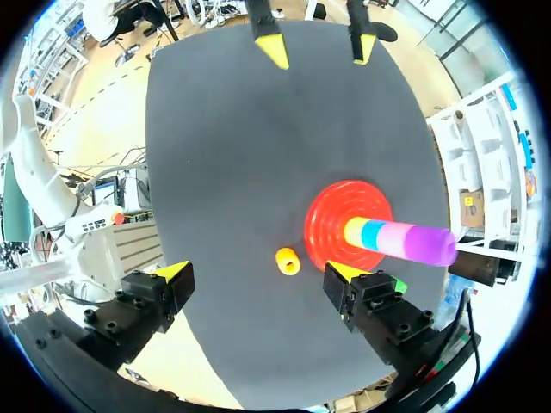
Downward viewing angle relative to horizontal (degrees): 86
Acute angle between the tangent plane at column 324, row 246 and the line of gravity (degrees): 87
